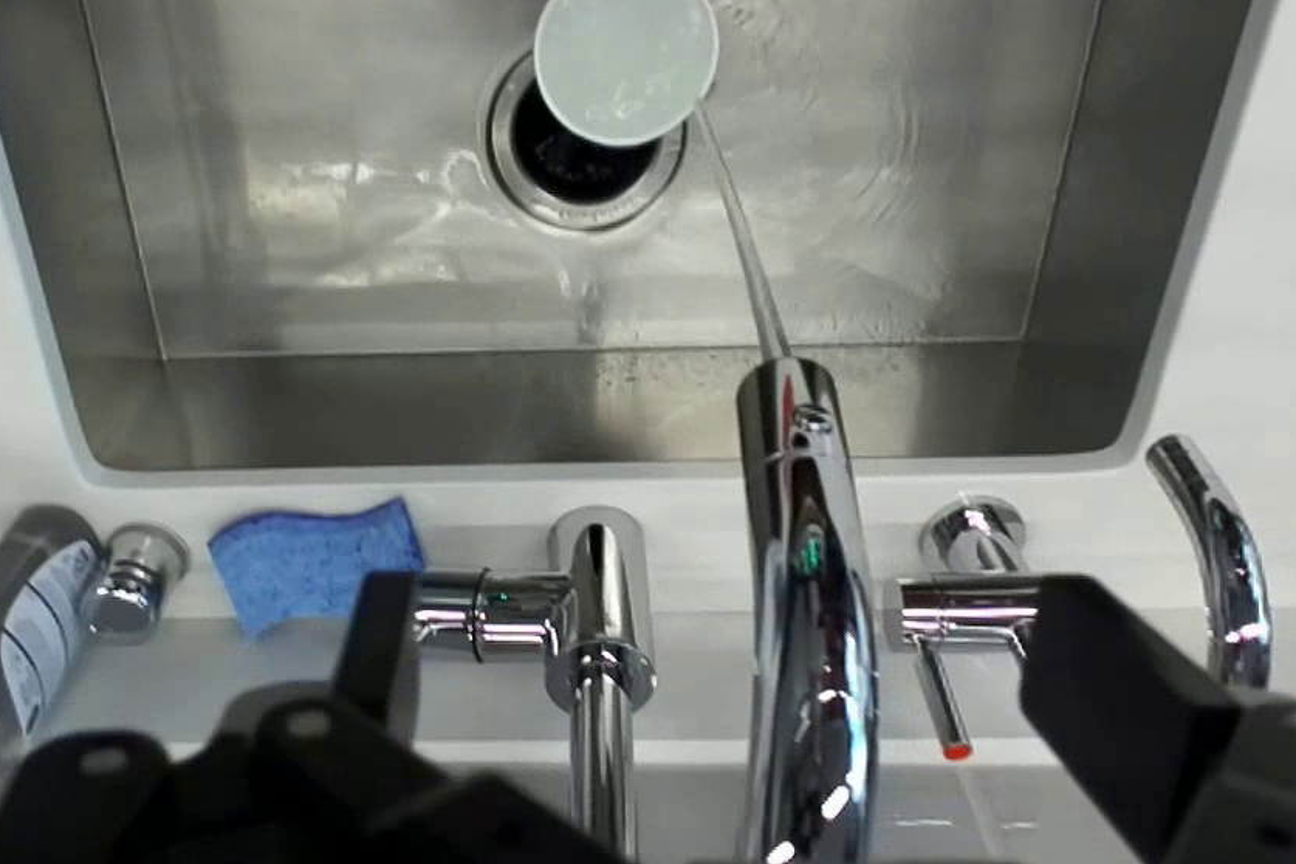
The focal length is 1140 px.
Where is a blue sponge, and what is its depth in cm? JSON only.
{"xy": [293, 558], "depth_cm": 61.7}
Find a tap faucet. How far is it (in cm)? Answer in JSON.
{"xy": [810, 767], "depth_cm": 24.9}
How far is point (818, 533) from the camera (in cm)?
27.5
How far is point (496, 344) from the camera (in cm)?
76.5
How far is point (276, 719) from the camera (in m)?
0.115
